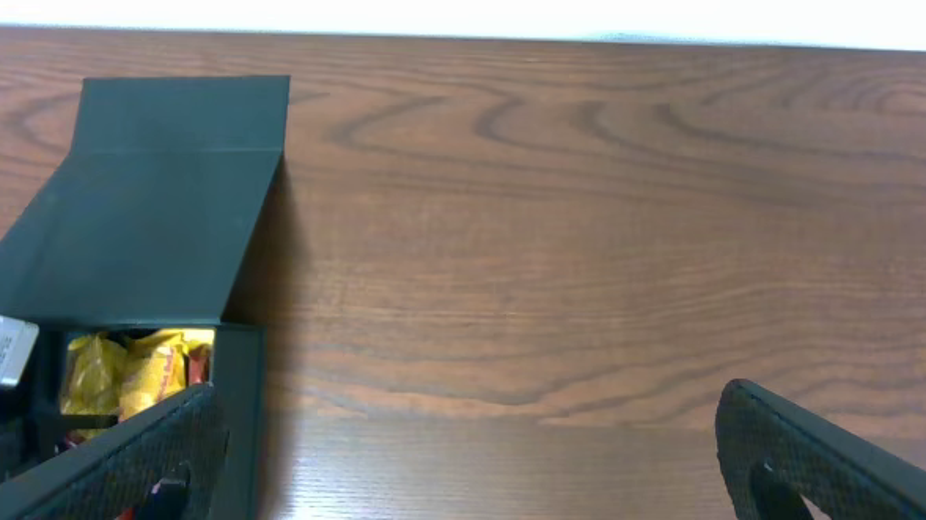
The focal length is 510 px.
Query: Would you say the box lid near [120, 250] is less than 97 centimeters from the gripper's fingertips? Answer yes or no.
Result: Yes
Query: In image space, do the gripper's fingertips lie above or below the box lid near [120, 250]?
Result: Below
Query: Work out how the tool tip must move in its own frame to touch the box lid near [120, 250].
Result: 26.6 centimeters left, 10.1 centimeters down, 27.5 centimeters forward
